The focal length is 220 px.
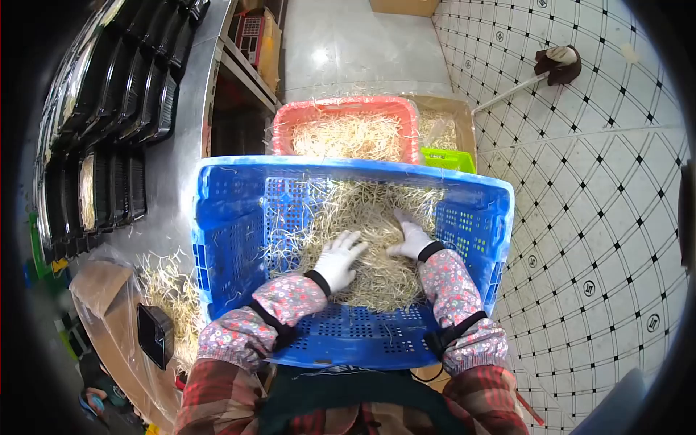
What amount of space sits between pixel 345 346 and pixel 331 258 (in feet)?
0.66

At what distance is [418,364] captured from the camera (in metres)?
0.38

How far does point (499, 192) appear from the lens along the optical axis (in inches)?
14.69

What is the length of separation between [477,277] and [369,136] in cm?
52.3

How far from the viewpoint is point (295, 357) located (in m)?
0.37

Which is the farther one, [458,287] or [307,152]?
[307,152]

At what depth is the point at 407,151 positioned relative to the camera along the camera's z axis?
2.100 ft

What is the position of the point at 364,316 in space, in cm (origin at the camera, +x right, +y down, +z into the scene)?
(2.0, 27.3, 56.1)

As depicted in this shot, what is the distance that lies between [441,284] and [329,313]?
1.060 ft

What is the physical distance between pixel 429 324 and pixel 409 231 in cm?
26.6

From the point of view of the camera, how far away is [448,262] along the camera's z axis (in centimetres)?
38.4

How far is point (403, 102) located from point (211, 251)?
629 mm

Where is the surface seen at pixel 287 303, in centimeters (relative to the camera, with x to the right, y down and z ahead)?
(-11.1, 14.3, 32.8)

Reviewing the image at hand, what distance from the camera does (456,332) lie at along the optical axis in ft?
1.05

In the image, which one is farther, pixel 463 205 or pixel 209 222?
pixel 463 205

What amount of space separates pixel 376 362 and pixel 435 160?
97.7cm

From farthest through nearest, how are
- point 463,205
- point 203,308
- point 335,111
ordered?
point 335,111 → point 463,205 → point 203,308

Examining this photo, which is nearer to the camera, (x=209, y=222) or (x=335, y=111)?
(x=209, y=222)

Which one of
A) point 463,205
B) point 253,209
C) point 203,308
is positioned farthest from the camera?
point 253,209

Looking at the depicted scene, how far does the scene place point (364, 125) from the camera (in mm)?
682

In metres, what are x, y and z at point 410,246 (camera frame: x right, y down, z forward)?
(0.115, 0.066, 0.461)

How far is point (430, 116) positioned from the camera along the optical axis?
1.16 m

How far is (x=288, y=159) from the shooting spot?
31.7 cm
